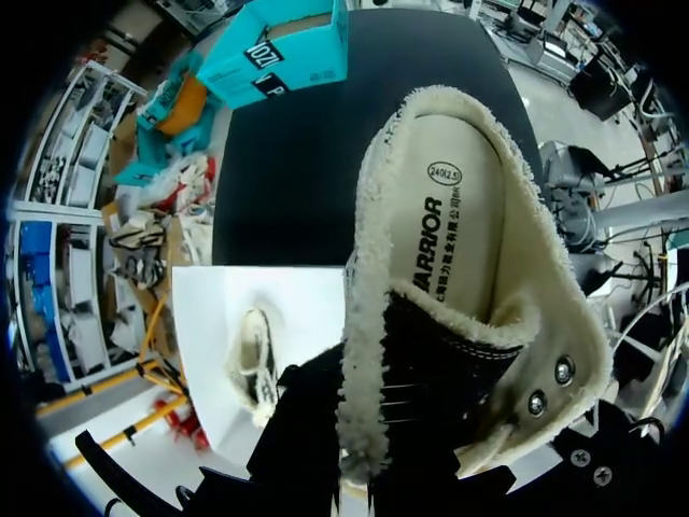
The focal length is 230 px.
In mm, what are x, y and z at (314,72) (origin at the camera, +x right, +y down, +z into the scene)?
(-72, -390, 335)

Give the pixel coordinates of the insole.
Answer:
[451,215]

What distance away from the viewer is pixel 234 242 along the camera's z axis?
1.322 ft

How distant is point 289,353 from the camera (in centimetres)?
38.6

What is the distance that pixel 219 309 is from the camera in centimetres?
39.5

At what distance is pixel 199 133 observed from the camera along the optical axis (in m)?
1.119

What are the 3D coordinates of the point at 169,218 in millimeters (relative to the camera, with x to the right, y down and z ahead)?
(-1262, -329, 1198)

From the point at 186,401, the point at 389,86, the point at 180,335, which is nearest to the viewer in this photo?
the point at 180,335

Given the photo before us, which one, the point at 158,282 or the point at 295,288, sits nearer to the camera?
the point at 295,288

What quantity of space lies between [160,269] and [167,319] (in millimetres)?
388

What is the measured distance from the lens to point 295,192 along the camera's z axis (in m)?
0.383

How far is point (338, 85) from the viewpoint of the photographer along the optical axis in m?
0.368

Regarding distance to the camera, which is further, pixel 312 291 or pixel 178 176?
pixel 178 176

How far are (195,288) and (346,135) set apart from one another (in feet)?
1.261

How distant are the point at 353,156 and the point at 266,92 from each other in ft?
0.893

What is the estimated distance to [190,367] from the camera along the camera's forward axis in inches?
11.58

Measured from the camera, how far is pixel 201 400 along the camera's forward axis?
0.302m

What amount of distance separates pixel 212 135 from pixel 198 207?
23.24 inches
